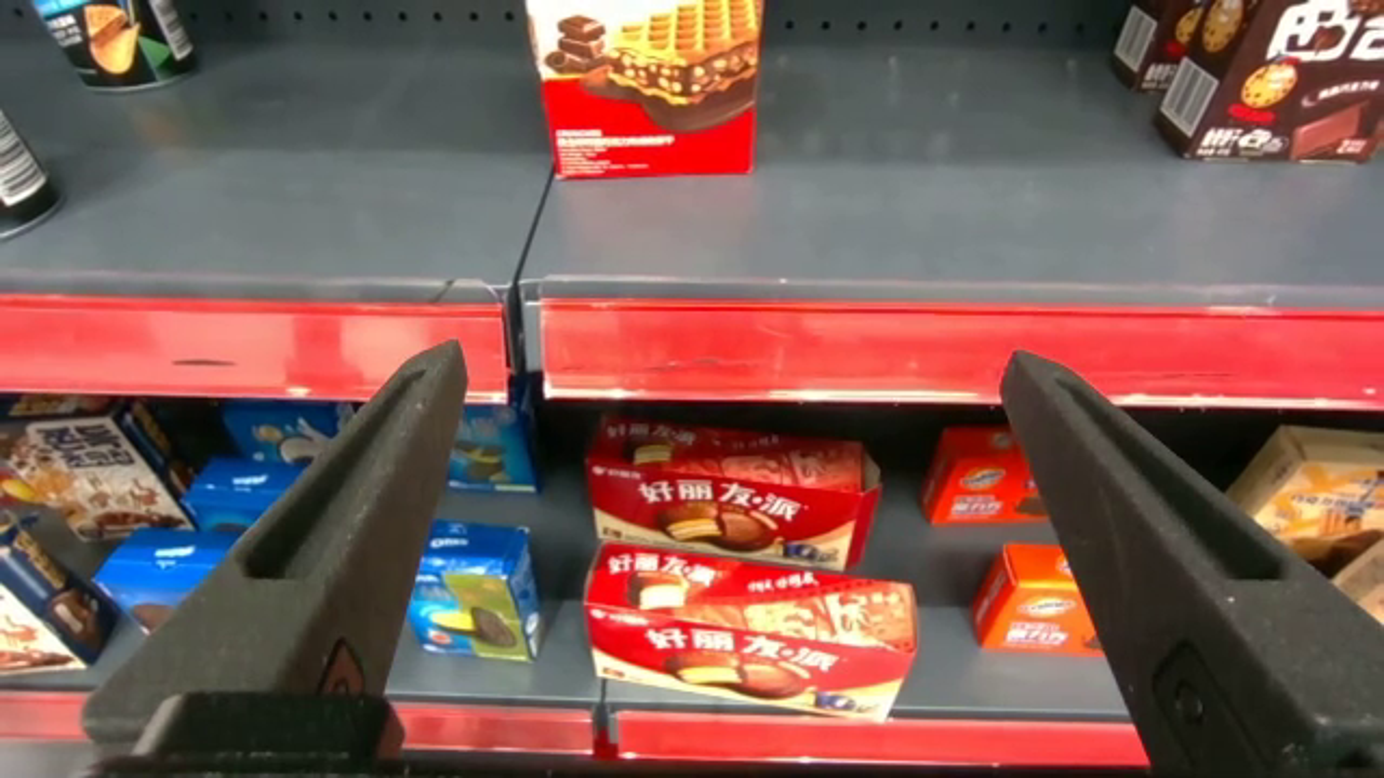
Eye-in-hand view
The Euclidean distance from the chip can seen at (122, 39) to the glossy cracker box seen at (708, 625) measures 516 millimeters.
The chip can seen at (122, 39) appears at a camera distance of 411 millimeters.
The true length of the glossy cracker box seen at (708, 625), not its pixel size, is 229 millimeters.
